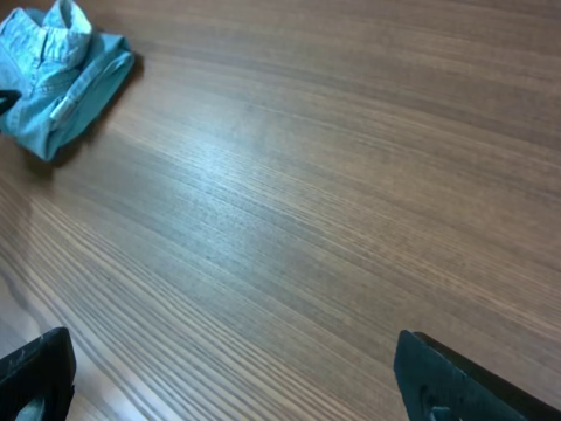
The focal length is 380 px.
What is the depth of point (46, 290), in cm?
45.7
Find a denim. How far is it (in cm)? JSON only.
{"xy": [48, 57], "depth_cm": 49.2}
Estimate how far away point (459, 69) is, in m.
0.378
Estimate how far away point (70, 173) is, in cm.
50.8
